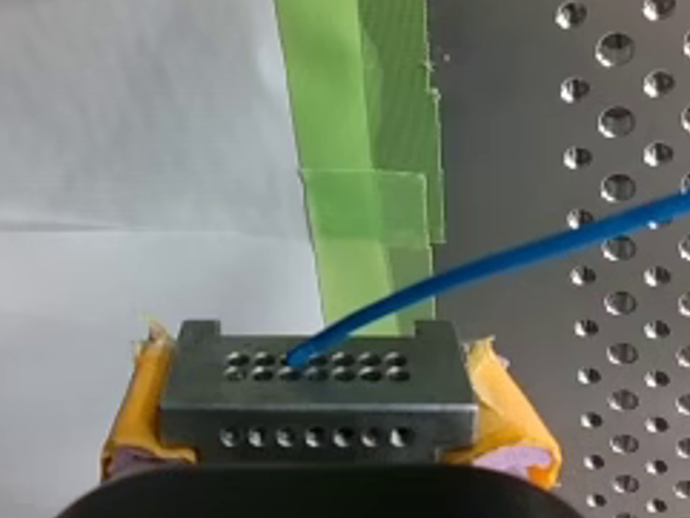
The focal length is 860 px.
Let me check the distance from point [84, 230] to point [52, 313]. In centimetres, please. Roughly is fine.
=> Approximately 6 centimetres
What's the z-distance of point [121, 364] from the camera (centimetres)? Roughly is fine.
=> Approximately 36 centimetres
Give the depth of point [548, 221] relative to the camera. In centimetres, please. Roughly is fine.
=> Approximately 25 centimetres
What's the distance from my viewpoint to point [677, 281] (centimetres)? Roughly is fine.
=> Approximately 26 centimetres
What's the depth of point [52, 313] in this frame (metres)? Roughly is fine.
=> Approximately 0.36 metres
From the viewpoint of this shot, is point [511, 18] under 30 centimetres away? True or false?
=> True
